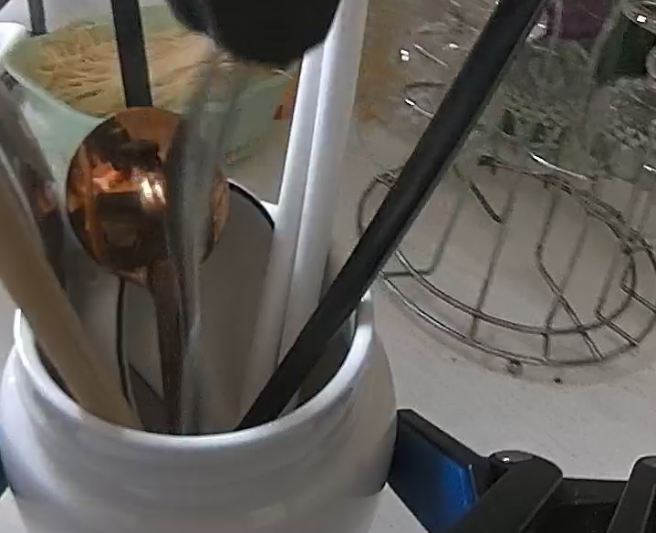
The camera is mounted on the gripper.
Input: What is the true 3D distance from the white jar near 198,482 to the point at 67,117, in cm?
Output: I'd say 26.3cm.
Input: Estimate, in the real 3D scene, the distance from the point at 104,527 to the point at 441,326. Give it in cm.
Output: About 22.9cm apart.
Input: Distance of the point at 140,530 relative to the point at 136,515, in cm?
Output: The distance is about 0.3cm.
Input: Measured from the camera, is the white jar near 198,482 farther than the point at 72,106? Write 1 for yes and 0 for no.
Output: 0
